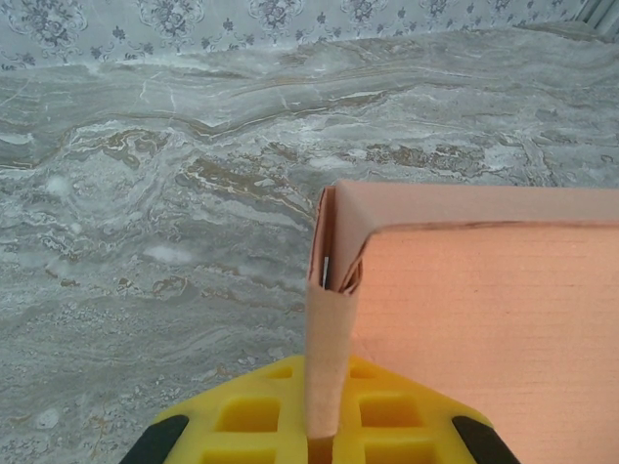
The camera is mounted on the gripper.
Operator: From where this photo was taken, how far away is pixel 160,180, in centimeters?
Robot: That's 31.0cm.
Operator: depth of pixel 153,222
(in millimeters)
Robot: The depth is 285mm.
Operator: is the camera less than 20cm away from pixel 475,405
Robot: Yes.
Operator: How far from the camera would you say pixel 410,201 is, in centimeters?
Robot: Looks like 7.3cm.
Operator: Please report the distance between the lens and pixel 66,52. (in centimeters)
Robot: Close to 39.8cm.
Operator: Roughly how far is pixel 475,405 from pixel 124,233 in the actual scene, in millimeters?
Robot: Somewhere around 251mm.
